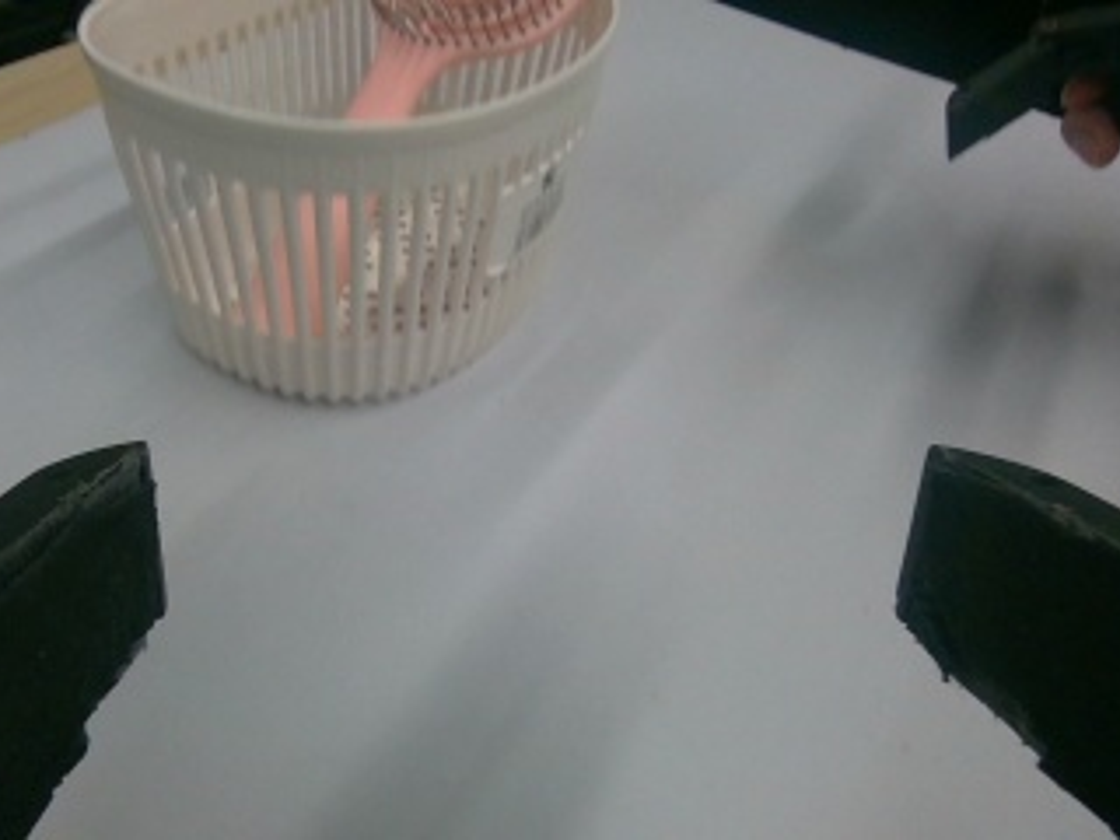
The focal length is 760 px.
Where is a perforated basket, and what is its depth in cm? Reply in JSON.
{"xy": [344, 309], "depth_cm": 21.5}
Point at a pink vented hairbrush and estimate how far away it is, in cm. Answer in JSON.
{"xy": [470, 36], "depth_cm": 22.9}
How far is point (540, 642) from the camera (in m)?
0.206
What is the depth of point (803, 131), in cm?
40.6
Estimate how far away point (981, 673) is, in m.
0.077
